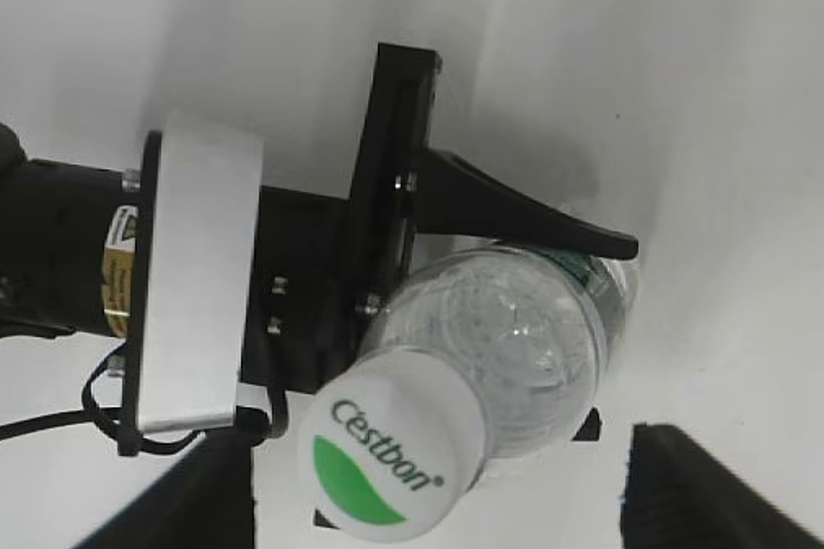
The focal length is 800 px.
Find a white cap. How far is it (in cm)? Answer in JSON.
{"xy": [391, 434], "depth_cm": 14.7}
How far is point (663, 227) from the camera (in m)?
0.31
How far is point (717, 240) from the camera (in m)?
0.31
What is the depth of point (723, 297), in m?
0.31
